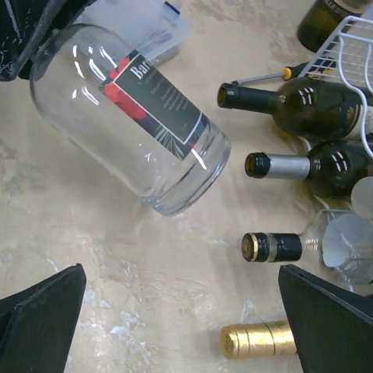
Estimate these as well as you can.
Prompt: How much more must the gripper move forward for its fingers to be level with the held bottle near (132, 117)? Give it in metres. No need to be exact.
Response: 0.14 m

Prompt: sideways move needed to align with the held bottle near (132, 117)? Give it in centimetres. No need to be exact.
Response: left: 4 cm

